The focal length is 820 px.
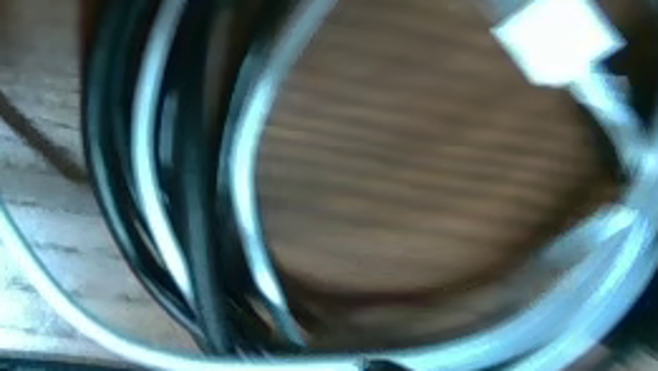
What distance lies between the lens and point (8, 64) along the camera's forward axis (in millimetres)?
127

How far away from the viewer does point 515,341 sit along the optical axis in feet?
0.594

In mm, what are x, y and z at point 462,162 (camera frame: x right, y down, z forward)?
(26, -5, 174)

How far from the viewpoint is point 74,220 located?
5.63 inches

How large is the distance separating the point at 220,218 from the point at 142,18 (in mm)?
37

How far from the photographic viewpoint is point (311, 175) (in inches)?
6.30

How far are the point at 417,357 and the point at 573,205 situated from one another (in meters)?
0.048

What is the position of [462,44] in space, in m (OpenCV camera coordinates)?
(0.025, -0.027, 0.162)

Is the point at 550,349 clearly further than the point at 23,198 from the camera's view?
Yes

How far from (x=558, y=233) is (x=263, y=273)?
71 millimetres

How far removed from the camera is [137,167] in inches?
5.26

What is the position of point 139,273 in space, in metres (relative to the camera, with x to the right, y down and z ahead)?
(-0.034, 0.016, 0.143)

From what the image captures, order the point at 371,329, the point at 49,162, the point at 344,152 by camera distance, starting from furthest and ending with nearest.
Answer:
1. the point at 371,329
2. the point at 344,152
3. the point at 49,162

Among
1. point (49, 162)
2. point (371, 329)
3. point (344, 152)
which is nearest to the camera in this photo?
point (49, 162)

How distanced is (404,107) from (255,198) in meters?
0.034

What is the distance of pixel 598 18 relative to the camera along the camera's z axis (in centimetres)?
16.9

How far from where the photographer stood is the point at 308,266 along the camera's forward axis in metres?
0.168

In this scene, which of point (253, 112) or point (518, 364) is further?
point (518, 364)

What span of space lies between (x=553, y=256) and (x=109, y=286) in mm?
99

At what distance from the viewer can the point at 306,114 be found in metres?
0.154

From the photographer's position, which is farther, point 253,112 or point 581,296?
point 581,296

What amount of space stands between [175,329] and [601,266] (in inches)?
3.54

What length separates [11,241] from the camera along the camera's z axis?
0.138 meters
